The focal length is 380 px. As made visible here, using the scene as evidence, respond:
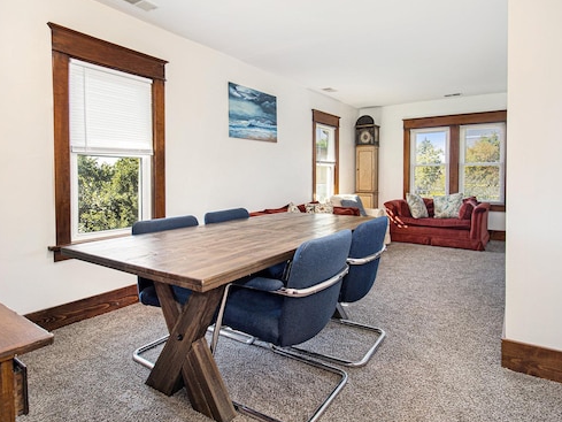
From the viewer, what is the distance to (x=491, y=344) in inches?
96.6

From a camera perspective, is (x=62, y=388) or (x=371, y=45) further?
(x=371, y=45)

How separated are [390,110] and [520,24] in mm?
5625

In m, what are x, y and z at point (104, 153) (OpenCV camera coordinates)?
(-1.51, -0.49, 3.21)

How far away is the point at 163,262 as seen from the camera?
1612 millimetres

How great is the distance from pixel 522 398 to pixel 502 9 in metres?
3.05

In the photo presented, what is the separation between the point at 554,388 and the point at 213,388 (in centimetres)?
173

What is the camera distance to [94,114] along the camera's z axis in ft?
10.2

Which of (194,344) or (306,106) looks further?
(306,106)

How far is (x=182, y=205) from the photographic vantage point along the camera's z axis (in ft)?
12.7

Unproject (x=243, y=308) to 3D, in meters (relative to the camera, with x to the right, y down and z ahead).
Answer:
(-0.19, 0.48, 1.85)

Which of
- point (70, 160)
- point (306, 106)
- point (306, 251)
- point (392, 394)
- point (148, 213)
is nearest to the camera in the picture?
point (306, 251)

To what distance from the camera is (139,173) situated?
3559 millimetres

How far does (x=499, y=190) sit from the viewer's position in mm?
6562

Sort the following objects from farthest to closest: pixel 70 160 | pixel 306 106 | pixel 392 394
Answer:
pixel 306 106 → pixel 70 160 → pixel 392 394

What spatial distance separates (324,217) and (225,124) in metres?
1.81

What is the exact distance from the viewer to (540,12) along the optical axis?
1.93 m

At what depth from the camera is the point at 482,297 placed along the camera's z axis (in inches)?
135

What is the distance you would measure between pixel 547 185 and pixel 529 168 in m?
0.12

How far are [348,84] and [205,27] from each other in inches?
110

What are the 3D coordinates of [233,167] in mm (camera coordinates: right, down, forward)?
(-568, -531, 4524)

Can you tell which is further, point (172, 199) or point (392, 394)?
point (172, 199)

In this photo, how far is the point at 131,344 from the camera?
2.54 m
